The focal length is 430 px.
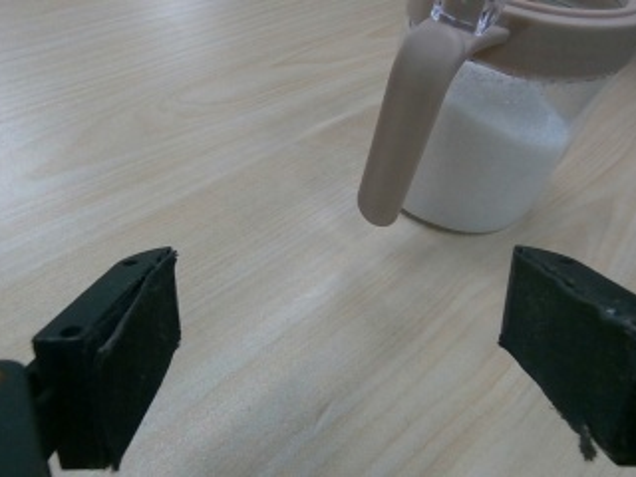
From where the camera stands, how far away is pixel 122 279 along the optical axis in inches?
3.12

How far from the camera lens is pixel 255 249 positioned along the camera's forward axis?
177 mm

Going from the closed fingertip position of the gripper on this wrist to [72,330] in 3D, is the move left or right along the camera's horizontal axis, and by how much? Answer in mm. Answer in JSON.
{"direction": "left", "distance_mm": 44}

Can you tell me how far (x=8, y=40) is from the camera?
270 millimetres

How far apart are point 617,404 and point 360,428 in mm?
82

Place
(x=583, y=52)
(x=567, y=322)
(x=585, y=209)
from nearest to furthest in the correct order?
(x=567, y=322) < (x=583, y=52) < (x=585, y=209)

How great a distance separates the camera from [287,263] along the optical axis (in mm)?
173

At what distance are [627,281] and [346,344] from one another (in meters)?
0.127

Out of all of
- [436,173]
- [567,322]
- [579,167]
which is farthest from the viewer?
[579,167]

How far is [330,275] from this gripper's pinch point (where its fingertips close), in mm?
59

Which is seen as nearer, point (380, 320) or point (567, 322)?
point (567, 322)

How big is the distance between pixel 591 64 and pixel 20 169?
0.229 m

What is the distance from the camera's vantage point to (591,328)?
0.071m

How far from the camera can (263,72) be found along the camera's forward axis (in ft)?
0.895

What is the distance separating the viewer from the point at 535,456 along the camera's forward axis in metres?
0.133

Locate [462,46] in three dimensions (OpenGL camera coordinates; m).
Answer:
(0.040, 0.053, -0.119)

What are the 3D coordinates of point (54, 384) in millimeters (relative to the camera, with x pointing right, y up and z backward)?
(-39, -22, -62)

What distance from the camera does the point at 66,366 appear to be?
0.202 feet

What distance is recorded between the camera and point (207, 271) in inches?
6.57

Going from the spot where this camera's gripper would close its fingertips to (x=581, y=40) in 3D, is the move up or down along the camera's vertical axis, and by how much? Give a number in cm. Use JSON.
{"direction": "up", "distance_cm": 6.5}

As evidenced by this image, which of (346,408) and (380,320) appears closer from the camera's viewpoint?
(346,408)

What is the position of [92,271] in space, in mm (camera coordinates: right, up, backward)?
(-86, -12, -161)

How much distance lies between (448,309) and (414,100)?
8.1 centimetres

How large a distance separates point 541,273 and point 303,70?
0.233 meters

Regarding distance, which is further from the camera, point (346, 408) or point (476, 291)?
point (476, 291)

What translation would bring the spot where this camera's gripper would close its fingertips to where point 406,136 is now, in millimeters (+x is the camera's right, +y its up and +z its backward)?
(20, 39, -21)

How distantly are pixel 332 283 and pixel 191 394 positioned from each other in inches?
2.57
